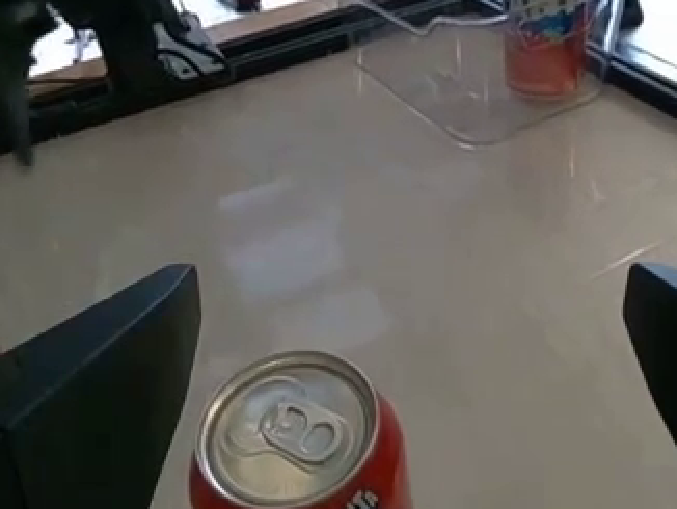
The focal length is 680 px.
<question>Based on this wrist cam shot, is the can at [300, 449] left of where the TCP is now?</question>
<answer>yes</answer>
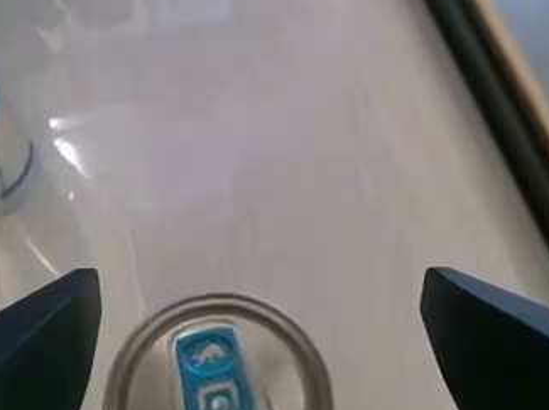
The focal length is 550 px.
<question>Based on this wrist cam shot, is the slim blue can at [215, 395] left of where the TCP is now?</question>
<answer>yes</answer>
